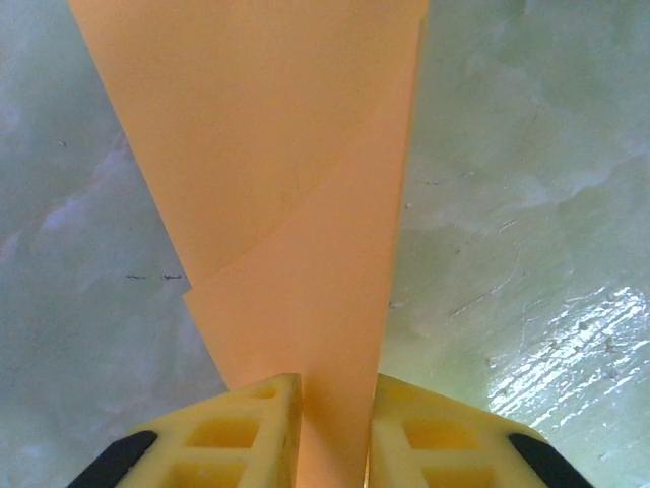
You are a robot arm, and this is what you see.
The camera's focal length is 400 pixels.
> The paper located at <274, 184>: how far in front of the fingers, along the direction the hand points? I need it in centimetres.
Approximately 3.5 centimetres.
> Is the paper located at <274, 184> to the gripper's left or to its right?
Left.
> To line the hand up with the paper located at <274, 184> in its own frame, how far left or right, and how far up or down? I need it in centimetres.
Left 1.6 centimetres, up 3.3 centimetres.
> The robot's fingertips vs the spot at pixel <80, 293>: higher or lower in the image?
Lower.
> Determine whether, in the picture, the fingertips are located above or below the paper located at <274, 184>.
Below.
